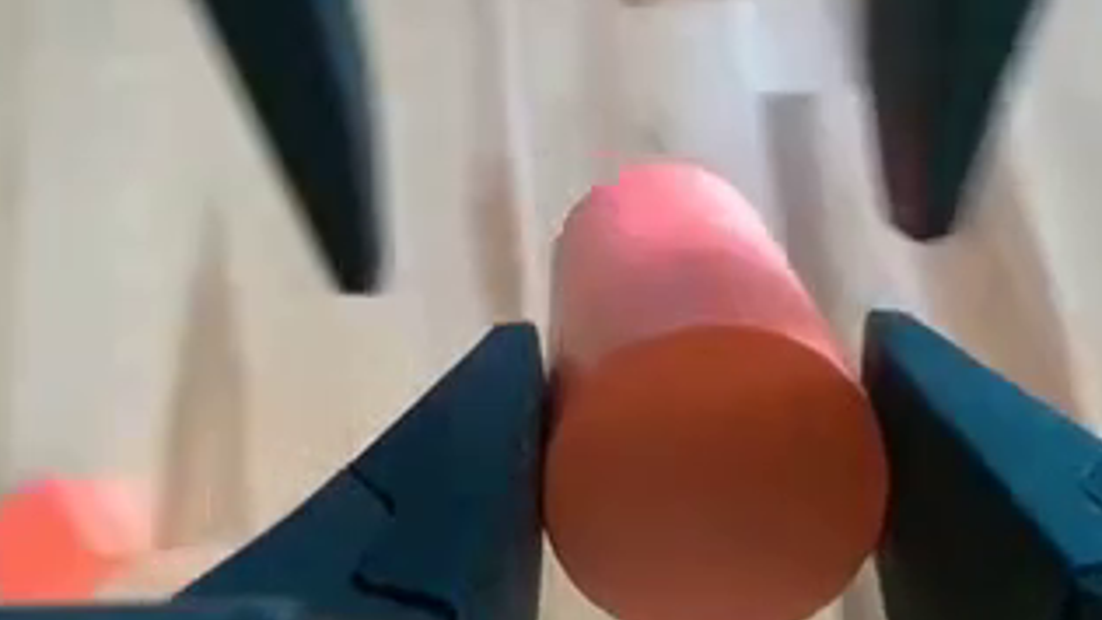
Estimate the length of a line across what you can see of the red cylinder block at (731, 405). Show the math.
Real size ≈ 2.5 cm
Opposite edges: (554, 398), (868, 412)
Size in pixels = √((868 - 554)² + (412 - 398)²) = 314 px
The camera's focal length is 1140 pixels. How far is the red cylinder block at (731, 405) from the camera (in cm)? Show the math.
Depth = focal length × real size / size in pixels = 1140 × 2.5 / 314 = 9.1 cm
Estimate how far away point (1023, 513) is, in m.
0.068
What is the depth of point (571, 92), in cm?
40.7
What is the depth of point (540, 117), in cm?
40.4
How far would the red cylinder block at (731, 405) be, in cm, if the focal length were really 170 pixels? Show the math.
Depth = focal length × real size / size in pixels = 170 × 2.5 / 314 = 1.4 cm
